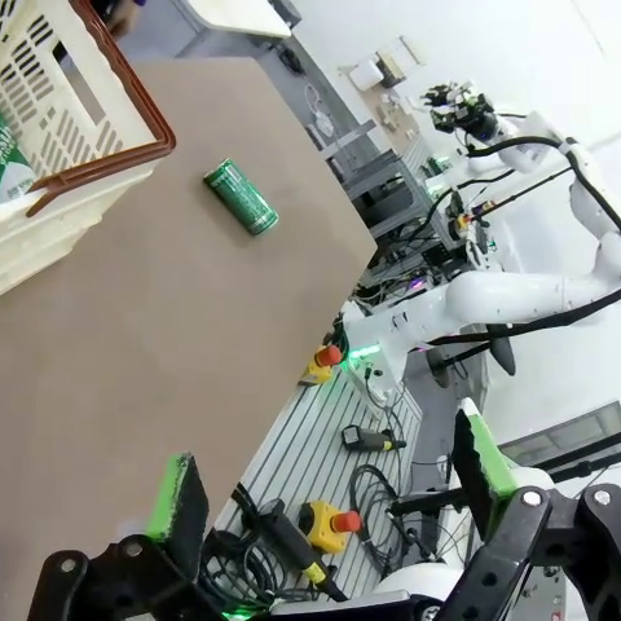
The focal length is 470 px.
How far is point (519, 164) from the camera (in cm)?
104.4
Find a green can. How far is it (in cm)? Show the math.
Location: (239, 194)
Edges: (216, 169), (268, 228)
Apparent span = sqrt((268 - 216)^2 + (228 - 169)^2) = 79 px
True span ≈ 13.0 cm
Distance from the camera = focal length * true span / apparent span = 470 * 13.0 / 79 = 77.3 cm
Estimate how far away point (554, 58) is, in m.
3.101
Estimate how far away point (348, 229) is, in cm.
110.9
